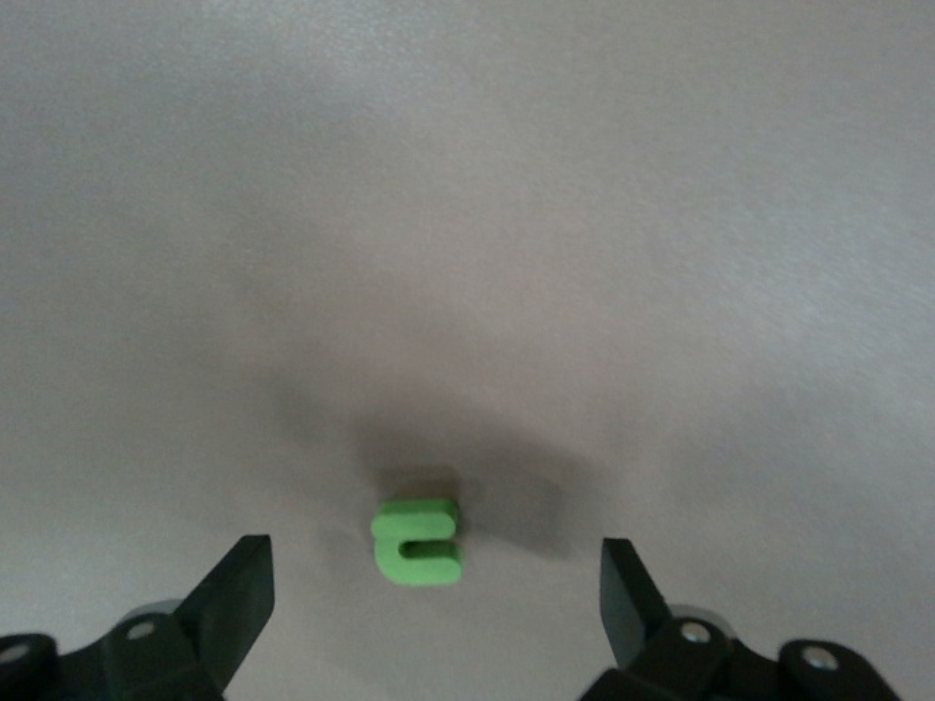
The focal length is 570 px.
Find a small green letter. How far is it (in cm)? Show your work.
Location: (417, 555)
Endpoints: (416, 500), (416, 584)
Size in pixels = 584 - 500 = 84 px
Real size: about 2.5 cm
Depth = focal length * real size / size in pixels = 570 * 2.5 / 84 = 17.0 cm
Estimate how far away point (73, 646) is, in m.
0.186
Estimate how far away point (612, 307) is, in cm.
14.8
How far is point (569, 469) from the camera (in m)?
0.160
